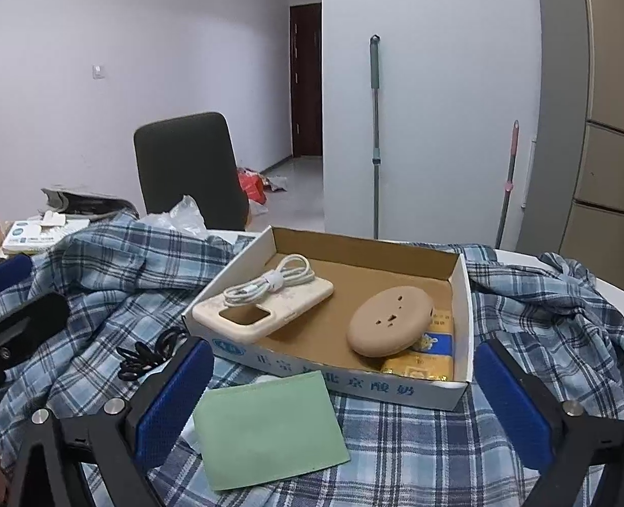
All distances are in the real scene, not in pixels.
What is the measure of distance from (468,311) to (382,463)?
0.488ft

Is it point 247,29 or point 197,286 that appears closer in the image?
point 197,286

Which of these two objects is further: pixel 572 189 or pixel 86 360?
pixel 572 189

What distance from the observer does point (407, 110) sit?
1.162m

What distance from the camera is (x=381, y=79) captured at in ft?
3.722

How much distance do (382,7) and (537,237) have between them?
114.1 cm

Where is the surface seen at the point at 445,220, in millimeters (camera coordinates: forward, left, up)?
(1324, -609, 153)

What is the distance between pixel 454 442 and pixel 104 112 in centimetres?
205.2

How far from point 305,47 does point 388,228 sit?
324.3 cm

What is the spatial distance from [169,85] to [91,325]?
2.191 meters

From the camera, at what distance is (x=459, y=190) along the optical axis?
1.242m

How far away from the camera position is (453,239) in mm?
1353

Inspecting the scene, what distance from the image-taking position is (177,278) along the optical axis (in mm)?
343

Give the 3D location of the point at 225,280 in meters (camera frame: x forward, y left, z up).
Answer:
(0.317, 0.091, -0.029)

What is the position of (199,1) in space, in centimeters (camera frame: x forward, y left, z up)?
(179.5, 98.0, 203.4)

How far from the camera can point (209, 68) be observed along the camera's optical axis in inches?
87.33

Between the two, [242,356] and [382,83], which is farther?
[382,83]

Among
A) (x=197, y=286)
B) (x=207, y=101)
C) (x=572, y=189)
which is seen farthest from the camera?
(x=207, y=101)

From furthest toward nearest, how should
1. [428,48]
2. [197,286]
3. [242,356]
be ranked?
[428,48] → [197,286] → [242,356]

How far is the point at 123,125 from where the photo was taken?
157.0 cm

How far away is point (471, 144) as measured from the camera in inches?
44.54

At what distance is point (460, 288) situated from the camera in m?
0.292

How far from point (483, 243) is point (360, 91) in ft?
2.922
